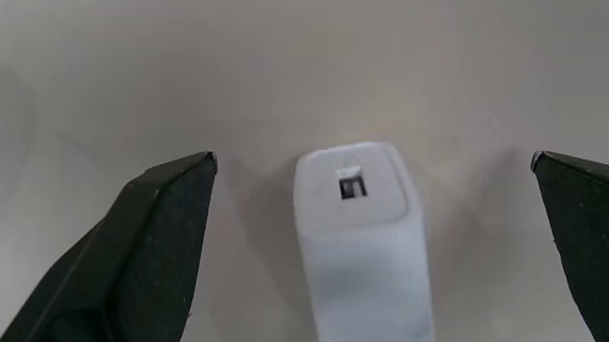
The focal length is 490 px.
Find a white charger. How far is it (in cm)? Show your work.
Pixel: (359, 216)
Endpoints: (310, 290), (428, 278)
Size in the image = √((428 − 310)² + (290 − 278)²) = 119 px
Actual size ≈ 2.1 cm
Distance from the camera = focal length × actual size ÷ size in the image = 490 × 2.1 ÷ 119 = 8.6 cm
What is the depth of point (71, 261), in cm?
6.5
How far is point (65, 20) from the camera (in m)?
0.10
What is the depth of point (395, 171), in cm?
9.6
